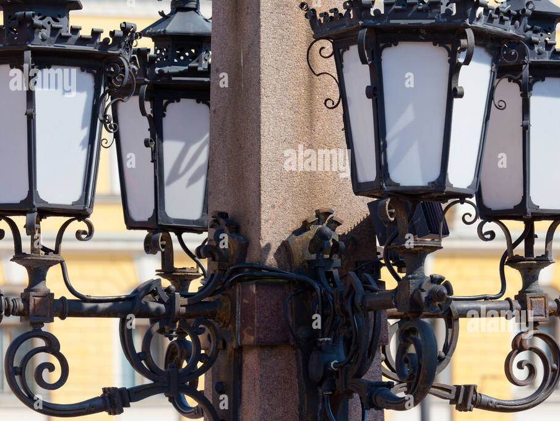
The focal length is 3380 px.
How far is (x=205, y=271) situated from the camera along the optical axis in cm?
1026

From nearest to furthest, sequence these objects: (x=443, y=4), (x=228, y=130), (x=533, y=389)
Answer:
(x=443, y=4) → (x=228, y=130) → (x=533, y=389)

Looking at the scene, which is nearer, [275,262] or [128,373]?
[275,262]

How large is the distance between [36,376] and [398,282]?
4.48ft

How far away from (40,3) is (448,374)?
43799mm

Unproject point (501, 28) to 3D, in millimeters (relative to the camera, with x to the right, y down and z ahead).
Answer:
(526, -432, 8031)

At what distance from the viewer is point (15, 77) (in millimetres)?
8600

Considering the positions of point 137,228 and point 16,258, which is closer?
point 16,258

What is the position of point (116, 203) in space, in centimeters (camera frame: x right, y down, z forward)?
(-244, -11, 5037)

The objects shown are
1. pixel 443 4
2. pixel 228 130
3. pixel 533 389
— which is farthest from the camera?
pixel 533 389

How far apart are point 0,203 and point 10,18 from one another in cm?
49

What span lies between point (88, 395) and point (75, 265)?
225 cm

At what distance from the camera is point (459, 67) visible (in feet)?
25.7

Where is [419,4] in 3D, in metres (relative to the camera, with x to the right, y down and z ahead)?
(0.32, -0.48, 7.86)

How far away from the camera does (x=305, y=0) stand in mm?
9145

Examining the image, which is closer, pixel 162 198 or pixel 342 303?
pixel 342 303

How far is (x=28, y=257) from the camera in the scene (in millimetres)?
8516

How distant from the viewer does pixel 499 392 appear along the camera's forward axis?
51703 millimetres

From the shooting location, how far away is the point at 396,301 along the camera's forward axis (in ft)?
25.4

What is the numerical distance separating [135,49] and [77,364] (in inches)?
1568

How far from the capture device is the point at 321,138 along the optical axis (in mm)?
9092

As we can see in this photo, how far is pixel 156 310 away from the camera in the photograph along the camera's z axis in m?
8.56

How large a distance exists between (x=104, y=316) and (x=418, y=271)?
1160mm
